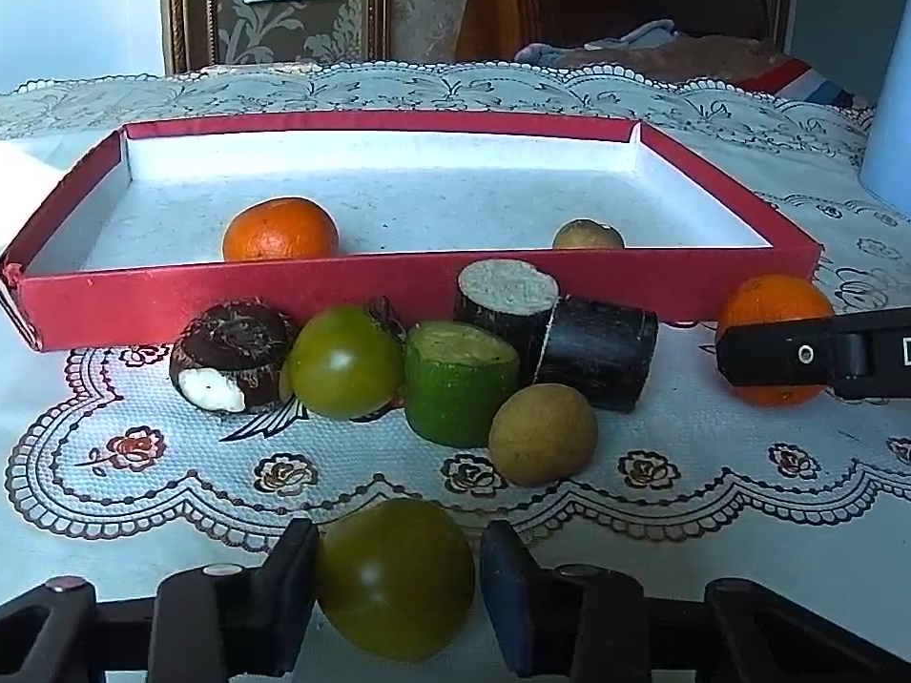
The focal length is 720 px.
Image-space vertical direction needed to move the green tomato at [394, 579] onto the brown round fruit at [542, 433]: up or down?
Up.

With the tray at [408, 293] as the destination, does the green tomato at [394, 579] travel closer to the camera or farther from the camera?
Farther.

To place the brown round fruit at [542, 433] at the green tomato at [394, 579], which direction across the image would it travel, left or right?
Left.

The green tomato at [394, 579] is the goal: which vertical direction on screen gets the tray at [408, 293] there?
Down.

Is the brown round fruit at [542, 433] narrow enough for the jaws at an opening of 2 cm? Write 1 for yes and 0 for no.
0

